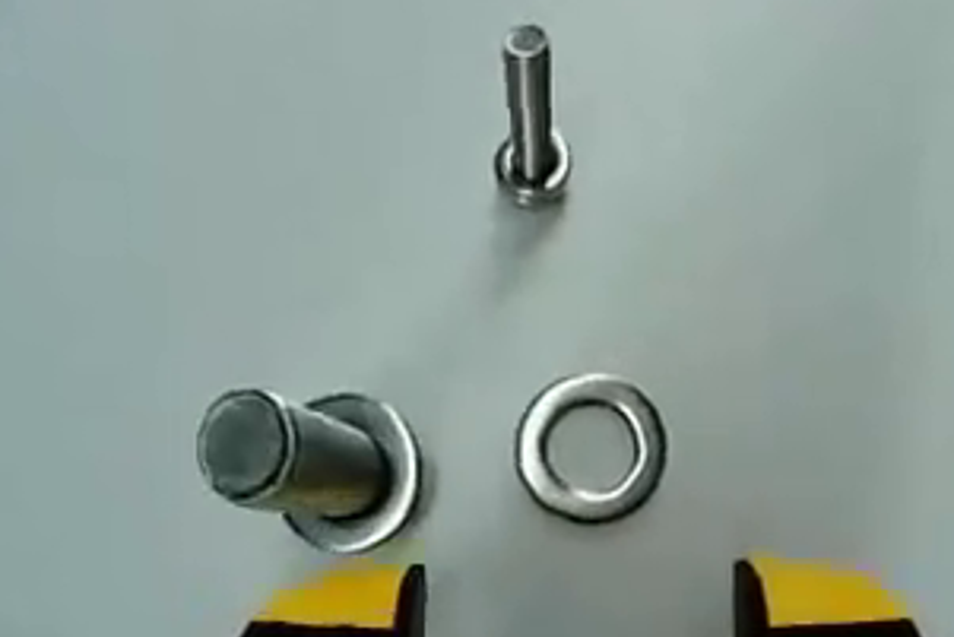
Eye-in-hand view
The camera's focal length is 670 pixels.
> How wide do my fingers need to spread to hold the metal washer at (584, 505)?
Approx. 4 centimeters
> How far away from the viewer does the metal washer at (584, 505) sit?
Approx. 15 centimeters
